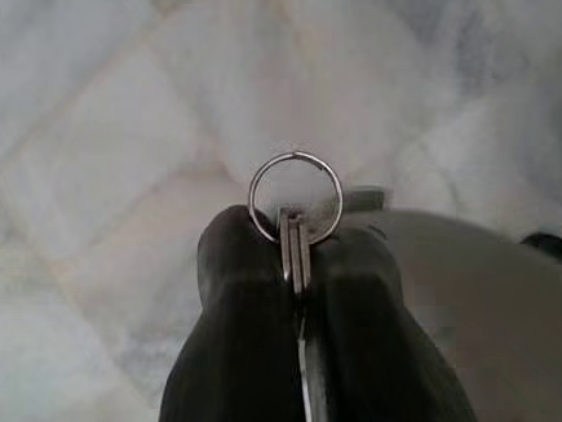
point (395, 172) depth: 61.0 cm.
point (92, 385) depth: 64.0 cm.
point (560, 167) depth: 61.1 cm.
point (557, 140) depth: 60.8 cm.
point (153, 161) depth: 61.1 cm.
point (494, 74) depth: 60.1 cm.
